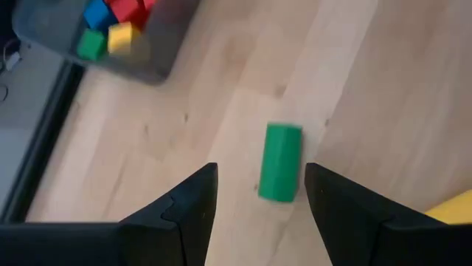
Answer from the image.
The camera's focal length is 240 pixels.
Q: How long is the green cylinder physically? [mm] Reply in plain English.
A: At full length, the green cylinder measures close to 59 mm.
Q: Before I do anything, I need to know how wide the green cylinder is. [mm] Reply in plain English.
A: The green cylinder has a width of 29 mm.
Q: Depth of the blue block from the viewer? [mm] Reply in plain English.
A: Along the camera's viewing axis, the blue block is 263 mm out.
